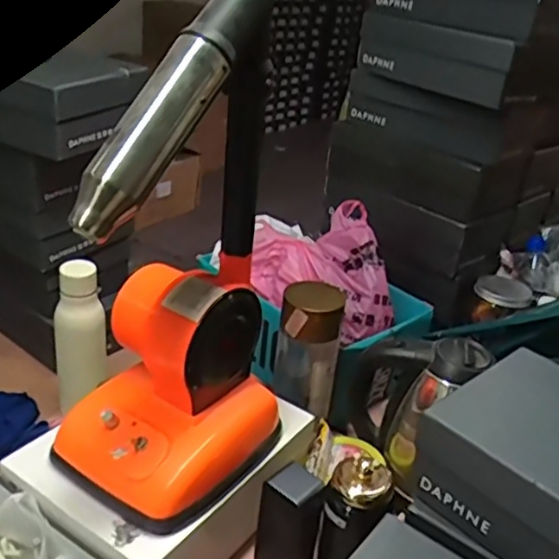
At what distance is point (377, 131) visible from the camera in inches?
43.17

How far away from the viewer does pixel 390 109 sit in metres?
1.06

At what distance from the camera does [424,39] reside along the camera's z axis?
955mm

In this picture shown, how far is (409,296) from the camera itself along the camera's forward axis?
1.05m

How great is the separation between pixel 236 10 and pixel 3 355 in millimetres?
743

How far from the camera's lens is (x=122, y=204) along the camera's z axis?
0.53 m

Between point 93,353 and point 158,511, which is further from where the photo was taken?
point 93,353

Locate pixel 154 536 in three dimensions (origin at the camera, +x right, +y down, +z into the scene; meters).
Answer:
(-0.123, 0.253, 0.654)

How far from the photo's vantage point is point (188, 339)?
2.166 feet

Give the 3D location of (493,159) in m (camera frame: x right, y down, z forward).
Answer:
(0.319, -0.179, 0.957)

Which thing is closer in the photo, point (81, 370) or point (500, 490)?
point (500, 490)

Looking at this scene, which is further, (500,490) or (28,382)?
(28,382)

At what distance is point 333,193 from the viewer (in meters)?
1.19

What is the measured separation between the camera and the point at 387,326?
3.224 feet

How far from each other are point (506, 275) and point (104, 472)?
0.76 meters

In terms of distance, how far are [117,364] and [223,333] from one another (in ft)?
1.07

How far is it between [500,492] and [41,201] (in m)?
0.67

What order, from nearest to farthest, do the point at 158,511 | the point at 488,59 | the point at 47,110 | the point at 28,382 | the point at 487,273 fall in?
1. the point at 158,511
2. the point at 47,110
3. the point at 488,59
4. the point at 28,382
5. the point at 487,273

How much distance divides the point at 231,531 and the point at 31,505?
0.23 m

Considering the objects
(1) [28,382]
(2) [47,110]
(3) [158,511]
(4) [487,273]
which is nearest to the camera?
(3) [158,511]

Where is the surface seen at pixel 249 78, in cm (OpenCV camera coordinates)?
(-2.9, -19.0, 61.1)

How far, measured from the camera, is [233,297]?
68.3 centimetres

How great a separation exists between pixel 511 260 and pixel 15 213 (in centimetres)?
80.7
